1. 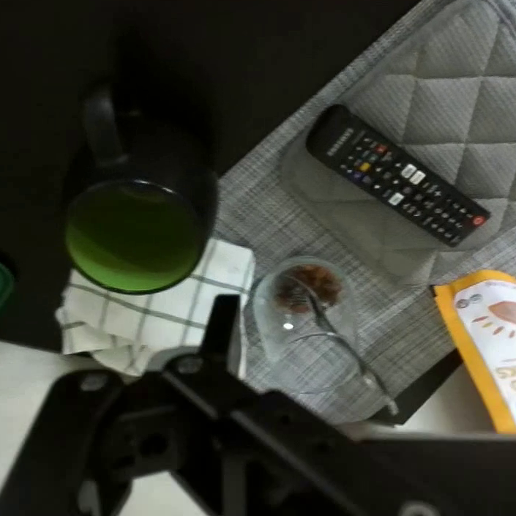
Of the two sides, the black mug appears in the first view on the left.
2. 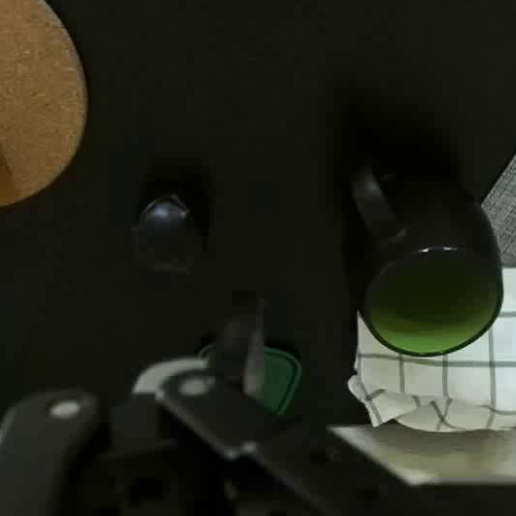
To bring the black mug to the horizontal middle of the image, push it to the left.
